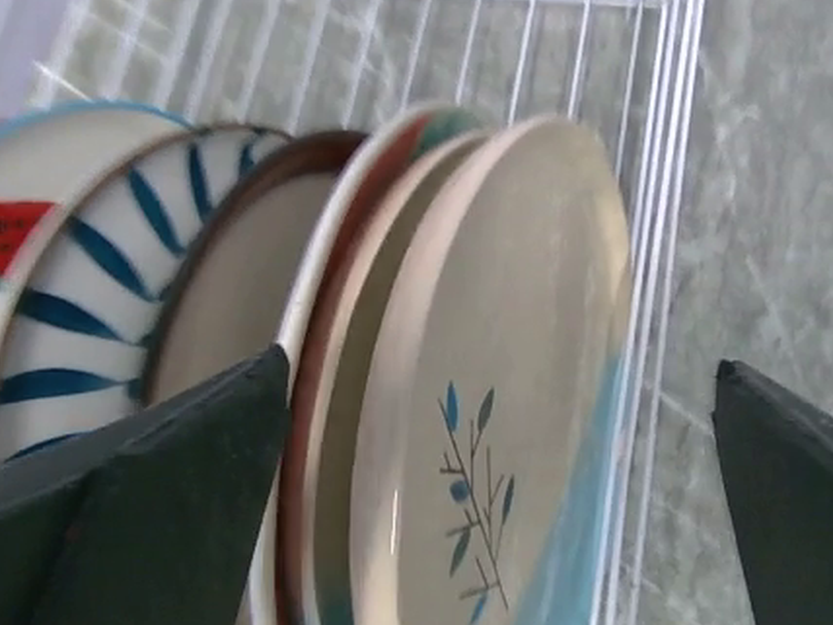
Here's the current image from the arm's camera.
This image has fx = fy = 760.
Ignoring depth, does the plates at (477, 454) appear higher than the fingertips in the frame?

no

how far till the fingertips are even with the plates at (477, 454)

approximately 1.6 centimetres

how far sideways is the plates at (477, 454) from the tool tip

left by 0.9 centimetres

